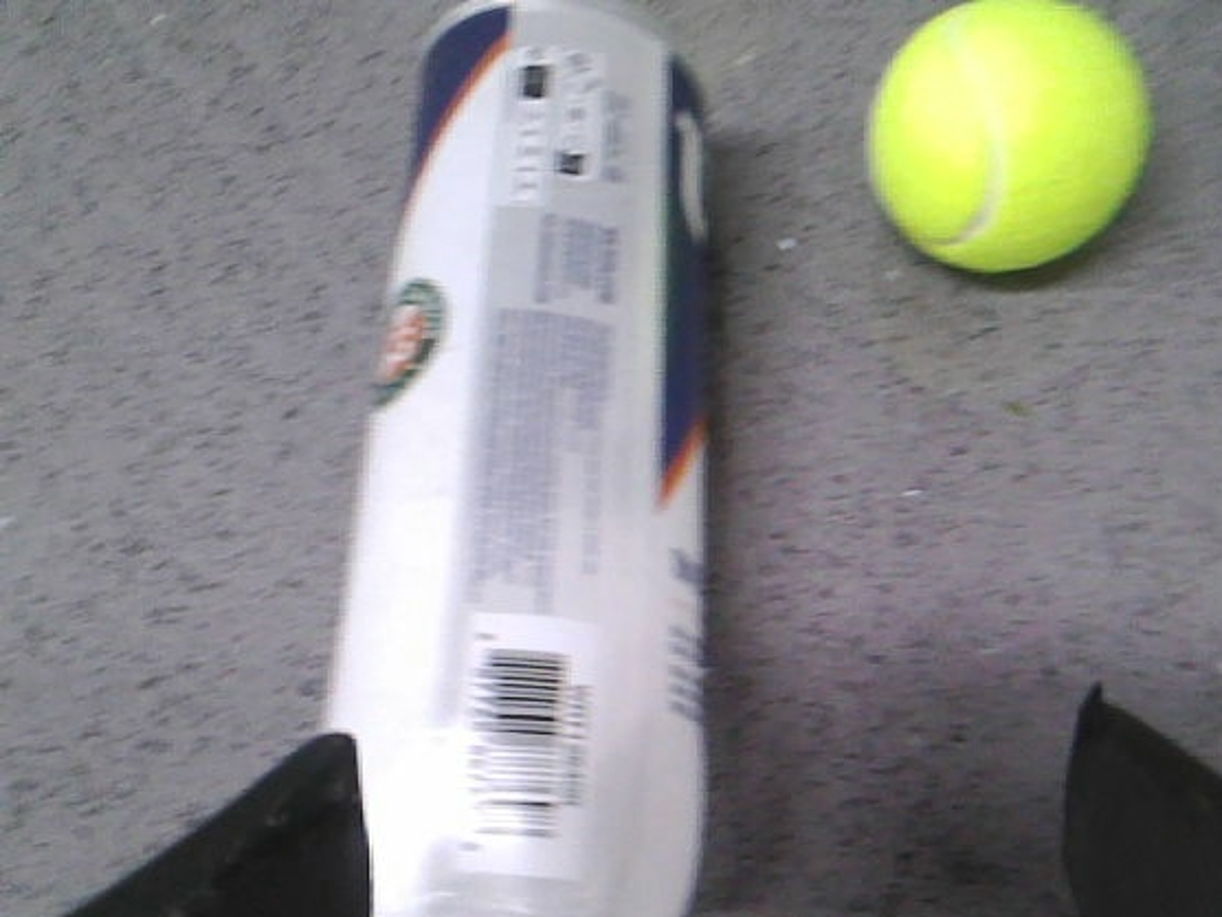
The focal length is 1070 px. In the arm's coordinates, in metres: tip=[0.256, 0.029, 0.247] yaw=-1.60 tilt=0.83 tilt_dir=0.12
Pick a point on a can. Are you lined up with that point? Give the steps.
Can: pixel (535, 484)
Going straight down, the gripper lands at: (816, 911)
Offset right in the picture: about -0.039 m
Offset up in the picture: about 0.067 m
Picture right, in the arm's axes = (cos(yaw), sin(yaw)) = (cos(-1.60), sin(-1.60)) = (-0.029, -1.000)
Picture up, in the arm's axes = (-sin(yaw), cos(yaw)) = (1.000, -0.029)
Move = offset right * picture right + offset up * picture up = -0.039 * (-0.029, -1.000) + 0.067 * (1.000, -0.029) = (0.068, 0.037) m
New position = tip + move = (0.256, 0.029) + (0.068, 0.037) = (0.324, 0.066) m
Distance to move = sqrt(0.068^2 + 0.037^2) = 0.077 m
Lined up (within 0.02 m)? 0.077 >= 0.02, so no
